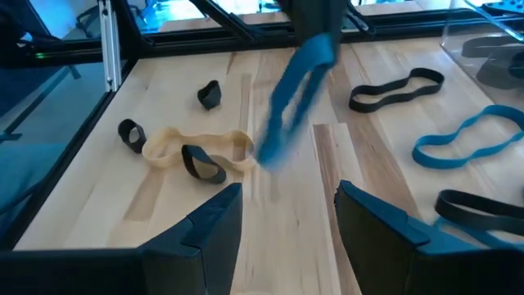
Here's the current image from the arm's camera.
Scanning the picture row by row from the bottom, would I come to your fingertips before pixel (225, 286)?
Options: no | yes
no
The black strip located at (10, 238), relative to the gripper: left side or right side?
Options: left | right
left
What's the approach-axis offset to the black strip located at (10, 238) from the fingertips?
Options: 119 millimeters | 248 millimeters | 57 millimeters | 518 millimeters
119 millimeters
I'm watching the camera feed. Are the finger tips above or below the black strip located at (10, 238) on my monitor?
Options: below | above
above
